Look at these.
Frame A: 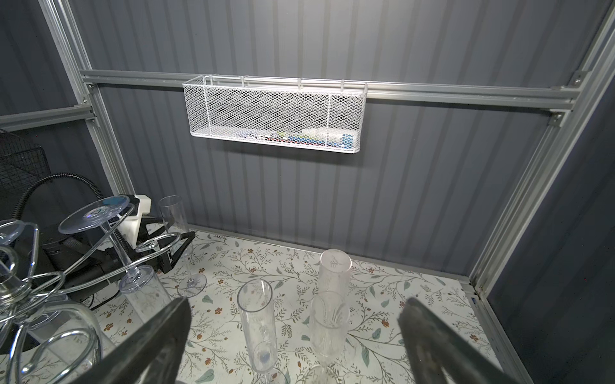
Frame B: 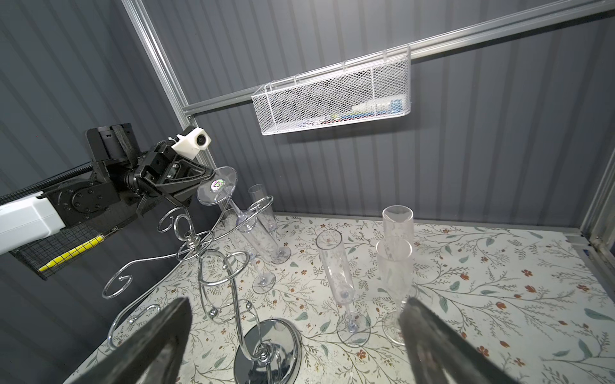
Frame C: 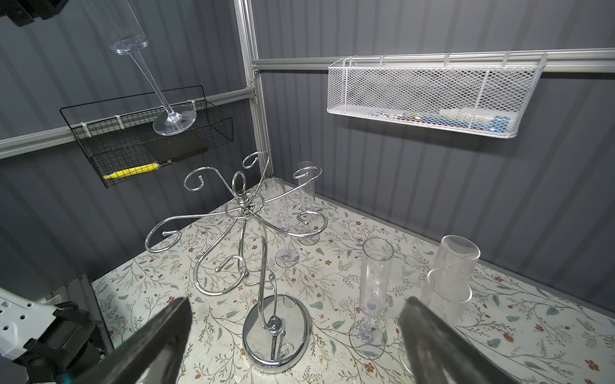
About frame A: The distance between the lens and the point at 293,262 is six hundred forty-five millimetres.
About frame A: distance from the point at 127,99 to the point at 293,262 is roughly six hundred ninety-one millimetres
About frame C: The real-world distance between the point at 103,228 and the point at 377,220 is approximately eight hundred seventy millimetres.
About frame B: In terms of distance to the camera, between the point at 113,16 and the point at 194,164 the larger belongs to the point at 113,16.
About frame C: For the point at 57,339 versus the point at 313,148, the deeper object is the point at 313,148.
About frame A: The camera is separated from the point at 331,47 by four hundred seventy-four millimetres.
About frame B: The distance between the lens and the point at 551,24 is three hundred ninety-seven millimetres.
